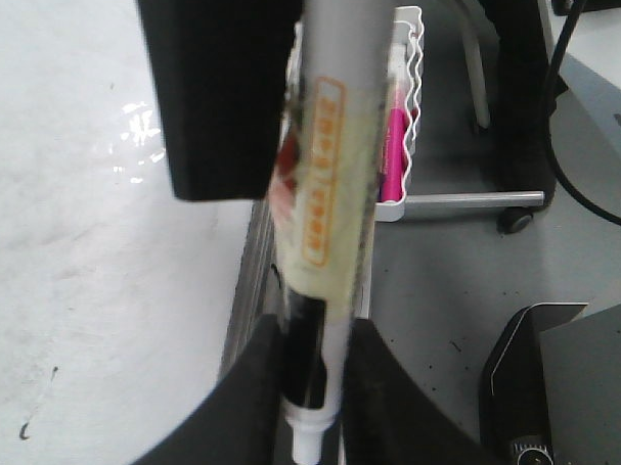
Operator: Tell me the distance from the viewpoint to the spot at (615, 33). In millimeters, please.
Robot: 352 millimeters.
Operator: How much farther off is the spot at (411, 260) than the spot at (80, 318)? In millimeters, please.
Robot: 938 millimeters.
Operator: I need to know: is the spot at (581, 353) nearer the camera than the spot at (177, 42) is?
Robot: No.
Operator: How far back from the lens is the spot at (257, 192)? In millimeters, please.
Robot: 96 millimeters.
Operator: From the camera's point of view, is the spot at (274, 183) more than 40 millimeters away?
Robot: Yes.
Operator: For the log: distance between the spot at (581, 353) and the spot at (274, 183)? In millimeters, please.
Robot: 769 millimeters.
